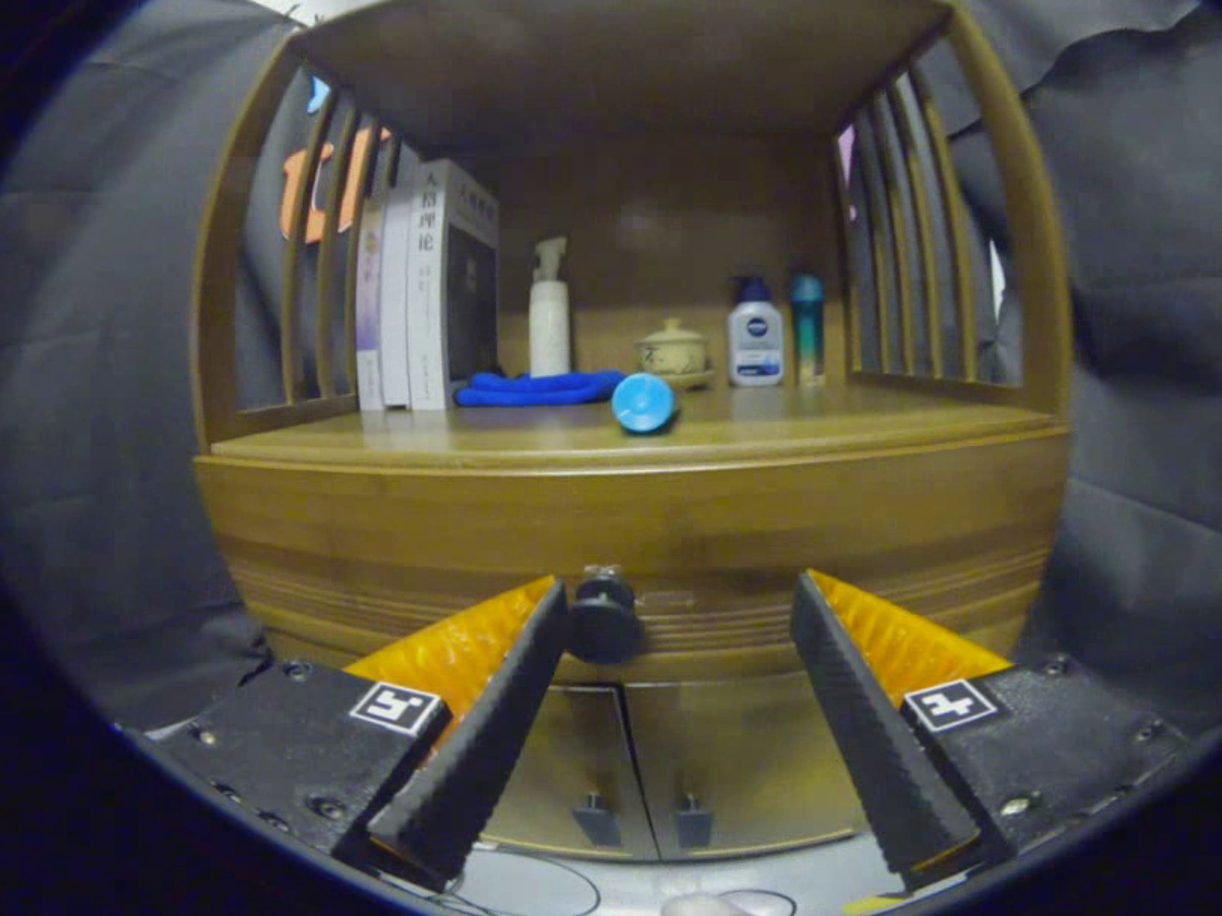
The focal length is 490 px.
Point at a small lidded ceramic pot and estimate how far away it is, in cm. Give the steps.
Pixel: (671, 348)
Edges: (642, 338), (712, 370)
Span in pixels = √((712 − 642)² + (370 − 338)²) = 77 px
True span ≈ 8.3 cm
Distance from the camera = focal length × true span ÷ span in pixels = 490 × 8.3 ÷ 77 = 52.8 cm
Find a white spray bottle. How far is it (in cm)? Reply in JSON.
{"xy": [550, 311], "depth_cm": 51.0}
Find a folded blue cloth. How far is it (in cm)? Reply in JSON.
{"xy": [537, 387], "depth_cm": 42.1}
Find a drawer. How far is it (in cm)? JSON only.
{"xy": [669, 550], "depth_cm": 20.9}
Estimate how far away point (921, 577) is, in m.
0.218
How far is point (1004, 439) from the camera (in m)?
0.218
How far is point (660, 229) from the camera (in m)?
0.551
